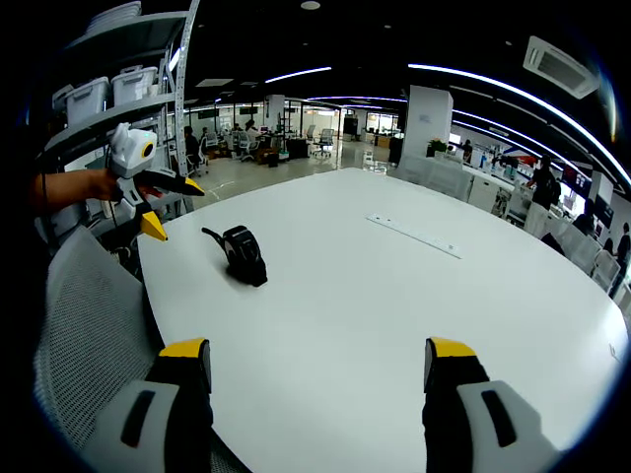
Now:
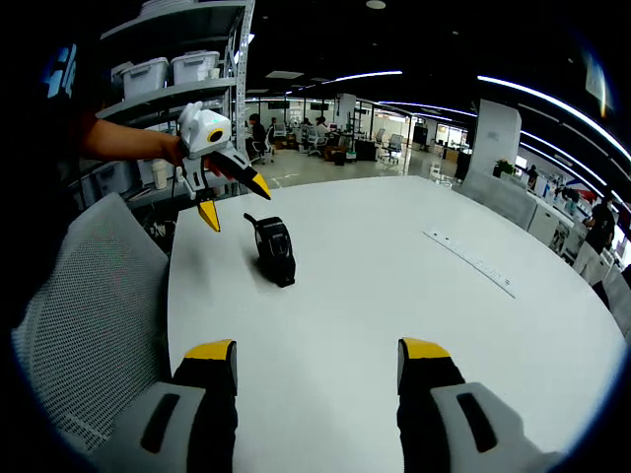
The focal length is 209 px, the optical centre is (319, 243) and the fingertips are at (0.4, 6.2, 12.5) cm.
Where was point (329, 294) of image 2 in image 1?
[300, 285]
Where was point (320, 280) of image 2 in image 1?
[290, 277]
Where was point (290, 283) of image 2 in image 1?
[264, 281]
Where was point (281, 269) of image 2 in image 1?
[253, 271]
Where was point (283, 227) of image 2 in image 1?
[249, 233]
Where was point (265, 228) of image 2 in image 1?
[234, 236]
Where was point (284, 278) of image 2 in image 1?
[258, 278]
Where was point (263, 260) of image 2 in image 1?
[234, 266]
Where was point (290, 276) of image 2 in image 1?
[263, 276]
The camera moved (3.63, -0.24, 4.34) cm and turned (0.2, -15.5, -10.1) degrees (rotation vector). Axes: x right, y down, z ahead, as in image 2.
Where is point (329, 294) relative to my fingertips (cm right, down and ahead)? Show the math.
Match in image 1: (300, 285)
Lens distortion: small
Corrected for the turn = (300, 285) rotated by (-0.2, 15.5, 10.1) degrees = (349, 287)
Parallax in x = 349 - 329 = 20 px
Pixels from centre = 349 - 319 = 30 px
Depth = (focal length * move right - pixels from centre * move ahead) / parallax = (209 * 3.63 - 30 * 4.34) / 20 = (758.67 - 130.2) / 20 = 628.47 / 20 = 31.4 cm
Right of the camera = (x - centre x) * depth / focal length = (329 - 319) * 31.4 / 209 = 1.5 cm
Down from the camera = (y - centre y) * depth / focal length = (294 - 243) * 31.4 / 209 = 7.7 cm
From the fingertips = (right, down, depth) - fingertips = (1.5, 7.7, 31.4) - (0.4, 6.2, 12.5) = (1.1, 1.5, 18.9) cm
Would the fingertips close on that exact spot? no
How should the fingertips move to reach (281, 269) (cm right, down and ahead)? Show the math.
Match in image 1: (253, 271)
Lens distortion: too large to triangulate
Depth by eye ~ 31.4 cm
Right of the camera = (x - centre x) * depth / focal length = (281 - 319) * 31.4 / 209 = -5.7 cm
Down from the camera = (y - centre y) * depth / focal length = (269 - 243) * 31.4 / 209 = 3.9 cm
From the fingertips = (right, down, depth) - fingertips = (-5.7, 3.9, 31.4) - (0.4, 6.2, 12.5) = (-6.1, -2.3, 18.9) cm
Would the fingertips close on that exact spot? no
